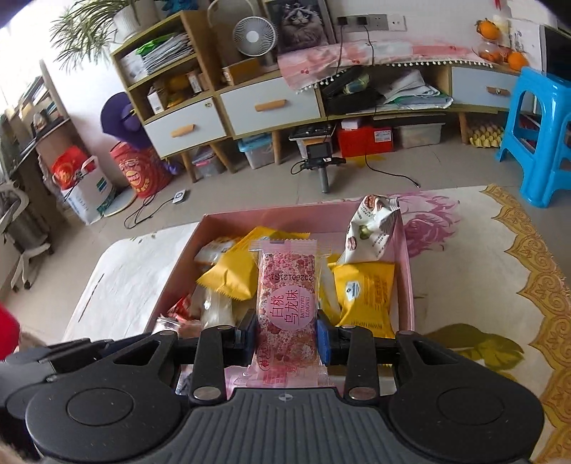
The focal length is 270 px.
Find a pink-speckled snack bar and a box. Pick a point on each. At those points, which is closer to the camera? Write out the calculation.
Pink-speckled snack bar: at (287, 303), depth ≈ 12.7 cm
Box: at (403, 271), depth ≈ 22.7 cm
Comparison: 12.7 < 22.7
Closer to the camera: pink-speckled snack bar
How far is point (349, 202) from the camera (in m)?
0.291
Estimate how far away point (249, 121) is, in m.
0.960
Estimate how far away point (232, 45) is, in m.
0.815
